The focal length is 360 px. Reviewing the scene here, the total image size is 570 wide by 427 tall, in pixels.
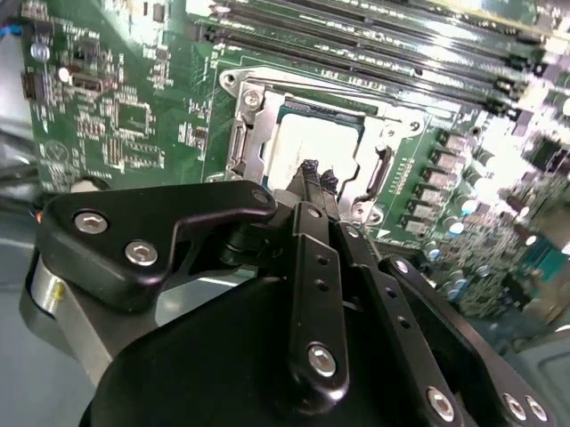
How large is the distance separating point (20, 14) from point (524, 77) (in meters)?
0.222

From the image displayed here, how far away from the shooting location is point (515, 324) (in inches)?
9.02

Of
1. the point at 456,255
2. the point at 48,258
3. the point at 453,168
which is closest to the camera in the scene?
the point at 48,258

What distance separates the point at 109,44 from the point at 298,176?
0.106 m

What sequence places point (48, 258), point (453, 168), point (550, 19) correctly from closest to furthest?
1. point (48, 258)
2. point (550, 19)
3. point (453, 168)

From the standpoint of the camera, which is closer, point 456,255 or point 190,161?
point 190,161

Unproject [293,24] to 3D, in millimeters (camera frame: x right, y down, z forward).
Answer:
(4, -81, 152)

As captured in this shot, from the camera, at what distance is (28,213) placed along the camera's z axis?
0.738ft

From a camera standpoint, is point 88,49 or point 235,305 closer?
point 235,305

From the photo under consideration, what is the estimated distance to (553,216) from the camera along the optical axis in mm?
193

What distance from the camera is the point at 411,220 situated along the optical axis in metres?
0.199

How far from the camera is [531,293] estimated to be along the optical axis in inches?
8.24

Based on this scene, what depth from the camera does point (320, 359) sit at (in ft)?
0.204

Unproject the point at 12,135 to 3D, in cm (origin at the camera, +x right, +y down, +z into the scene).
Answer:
(-15.4, -4.3, 19.9)

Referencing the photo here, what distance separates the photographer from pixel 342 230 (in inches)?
4.76

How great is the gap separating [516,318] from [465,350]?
0.571 feet

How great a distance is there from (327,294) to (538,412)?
0.179ft

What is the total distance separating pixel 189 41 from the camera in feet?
0.522

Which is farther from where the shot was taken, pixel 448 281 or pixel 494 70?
pixel 448 281

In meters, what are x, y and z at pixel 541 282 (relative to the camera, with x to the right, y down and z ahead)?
(0.159, 0.044, 0.215)

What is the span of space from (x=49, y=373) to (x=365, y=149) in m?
0.182

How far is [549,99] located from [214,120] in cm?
16.4

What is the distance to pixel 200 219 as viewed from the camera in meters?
0.091
